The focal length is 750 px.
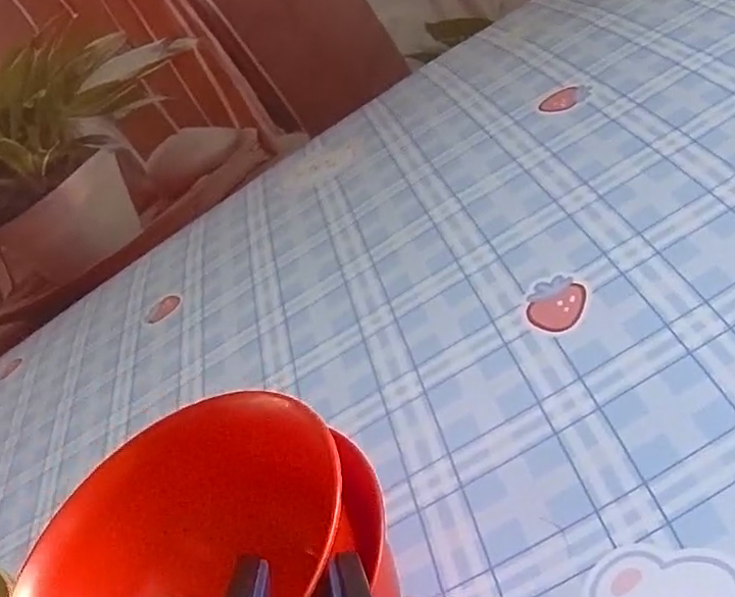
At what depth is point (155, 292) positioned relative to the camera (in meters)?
0.510

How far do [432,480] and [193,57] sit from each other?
49.6cm

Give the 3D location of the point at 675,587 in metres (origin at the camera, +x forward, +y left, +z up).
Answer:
(0.179, -0.083, -0.073)

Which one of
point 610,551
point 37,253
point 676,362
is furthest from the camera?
point 37,253

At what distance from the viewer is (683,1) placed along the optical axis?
414 mm

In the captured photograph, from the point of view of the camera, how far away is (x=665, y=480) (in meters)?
0.205

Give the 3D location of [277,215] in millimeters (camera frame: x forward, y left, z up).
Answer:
(489, 58, 54)

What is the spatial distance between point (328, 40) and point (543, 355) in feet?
1.530

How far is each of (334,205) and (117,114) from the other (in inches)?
11.51

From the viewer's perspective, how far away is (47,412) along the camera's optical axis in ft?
1.532

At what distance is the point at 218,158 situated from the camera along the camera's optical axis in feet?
2.238

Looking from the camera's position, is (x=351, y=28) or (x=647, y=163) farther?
(x=351, y=28)

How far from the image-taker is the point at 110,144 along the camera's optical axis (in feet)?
2.126

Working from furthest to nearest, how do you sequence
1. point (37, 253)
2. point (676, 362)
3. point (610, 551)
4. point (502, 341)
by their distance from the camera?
point (37, 253)
point (502, 341)
point (676, 362)
point (610, 551)

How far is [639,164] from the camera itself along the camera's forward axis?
1.058ft

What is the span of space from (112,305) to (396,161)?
0.240 meters

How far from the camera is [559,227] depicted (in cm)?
31.9

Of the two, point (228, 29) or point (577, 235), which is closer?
point (577, 235)

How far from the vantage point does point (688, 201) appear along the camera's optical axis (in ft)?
0.942

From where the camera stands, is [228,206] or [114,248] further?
[114,248]

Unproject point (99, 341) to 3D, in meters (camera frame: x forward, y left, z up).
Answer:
(0.500, 0.184, -0.027)

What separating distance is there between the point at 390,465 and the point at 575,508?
0.255 feet

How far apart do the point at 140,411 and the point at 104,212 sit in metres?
0.333
